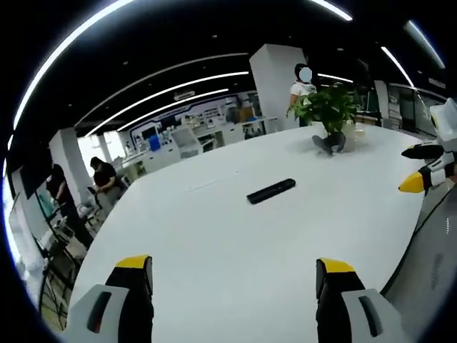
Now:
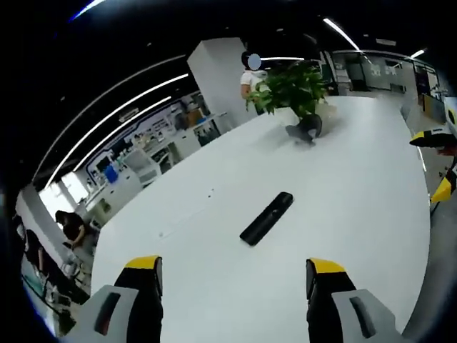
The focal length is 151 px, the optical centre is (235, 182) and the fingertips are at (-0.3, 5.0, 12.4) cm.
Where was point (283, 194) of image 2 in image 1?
[289, 179]
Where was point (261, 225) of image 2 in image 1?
[264, 193]
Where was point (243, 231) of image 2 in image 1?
[250, 194]
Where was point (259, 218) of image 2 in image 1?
[265, 189]
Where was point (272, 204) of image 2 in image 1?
[278, 184]
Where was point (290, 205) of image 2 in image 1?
[291, 188]
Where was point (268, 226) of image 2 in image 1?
[269, 195]
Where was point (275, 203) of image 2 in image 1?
[280, 183]
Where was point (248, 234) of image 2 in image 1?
[252, 196]
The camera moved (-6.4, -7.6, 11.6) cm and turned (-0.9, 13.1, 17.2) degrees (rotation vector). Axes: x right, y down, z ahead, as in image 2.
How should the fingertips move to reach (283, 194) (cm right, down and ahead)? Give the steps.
In image 1: (289, 179)
Lens distortion: small
With the camera's turn undone = (289, 179) rotated by (0.9, -13.1, -17.2) degrees = (250, 167)
Parallax in x = 250 − 283 = -33 px
Pixels from centre = 250 − 235 = 15 px
Depth = (focal length × move right − pixels from centre × move ahead) ÷ parallax = (151 × (-6.4) − 15 × 11.6) ÷ (-33) = (-966.4 − 174) ÷ (-33) = -1140.4 ÷ (-33) = 34.6 cm
Right of the camera ≈ 11.4 cm
Down from the camera ≈ 2.7 cm
From the fingertips = (right, down, depth) − fingertips = (11.4, 2.7, 34.6) − (-0.3, 5.0, 12.4) = (11.7, -2.3, 22.2) cm
If I closed now, would that point be between the fingertips? no
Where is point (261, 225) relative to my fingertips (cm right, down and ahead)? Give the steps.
In image 1: (264, 193)
Lens distortion: small
With the camera's turn undone = (264, 193) rotated by (0.9, -13.1, -17.2) degrees = (231, 187)
Parallax in y = 187 − 225 = -38 px
Pixels from centre = 187 − 182 = 5 px
Depth = (focal length × move down − pixels from centre × move ahead) ÷ parallax = (151 × (-7.6) − 5 × 11.6) ÷ (-38) = (-1147.6 − 58) ÷ (-38) = -1205.6 ÷ (-38) = 31.7 cm
Right of the camera ≈ 5.5 cm
Down from the camera ≈ 9.3 cm
From the fingertips = (right, down, depth) − fingertips = (5.5, 9.3, 31.7) − (-0.3, 5.0, 12.4) = (5.8, 4.3, 19.3) cm
If I closed now, would that point be between the fingertips? no
